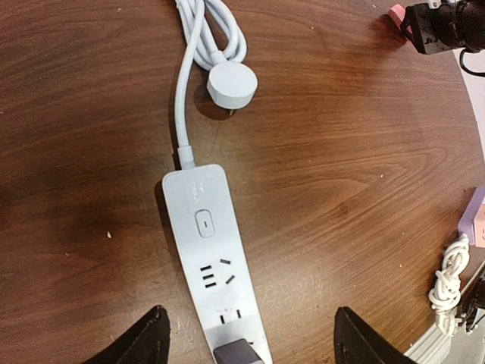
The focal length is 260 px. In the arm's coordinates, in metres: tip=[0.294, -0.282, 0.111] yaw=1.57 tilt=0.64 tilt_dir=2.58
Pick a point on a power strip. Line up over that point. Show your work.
Power strip: at (198, 195)
Where the gripper would land: (210, 278)
Gap right in the picture ≈ -0.009 m
Gap up in the picture ≈ 0.056 m
Picture right, in the arm's axes = (cos(yaw), sin(yaw)) = (cos(1.57), sin(1.57)) = (0.001, 1.000)
Picture up, in the arm's axes = (-sin(yaw), cos(yaw)) = (-1.000, 0.001)
Move = gap right × picture right + gap up × picture up = -0.009 × (0.001, 1.000) + 0.056 × (-1.000, 0.001) = (-0.056, -0.009) m
Target = tip + move = (0.294, -0.282) + (-0.056, -0.009) = (0.238, -0.291) m
Length of the move = √((-0.056)² + (-0.009)²) = 0.057 m
Already lined up (within 0.02 m)? 0.057 ≥ 0.02, so no
